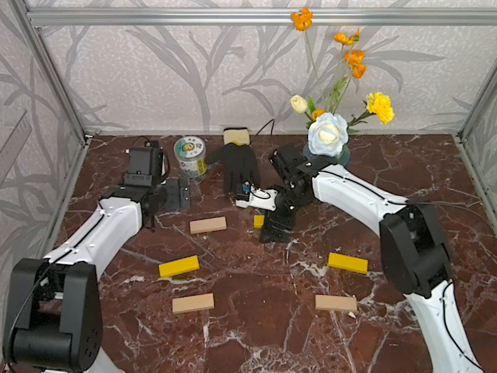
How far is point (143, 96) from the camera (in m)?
1.171
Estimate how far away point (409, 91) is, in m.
1.172
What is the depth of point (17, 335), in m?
0.461
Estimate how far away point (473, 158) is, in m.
1.233
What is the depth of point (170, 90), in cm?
115.5
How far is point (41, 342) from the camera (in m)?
0.459
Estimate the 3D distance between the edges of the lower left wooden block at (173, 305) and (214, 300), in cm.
9.2
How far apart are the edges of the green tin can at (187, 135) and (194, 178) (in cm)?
12.1
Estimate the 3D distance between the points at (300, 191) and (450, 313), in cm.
31.8
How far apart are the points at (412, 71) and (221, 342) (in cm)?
85.7
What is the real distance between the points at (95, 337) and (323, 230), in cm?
64.6
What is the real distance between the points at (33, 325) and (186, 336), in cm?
43.7
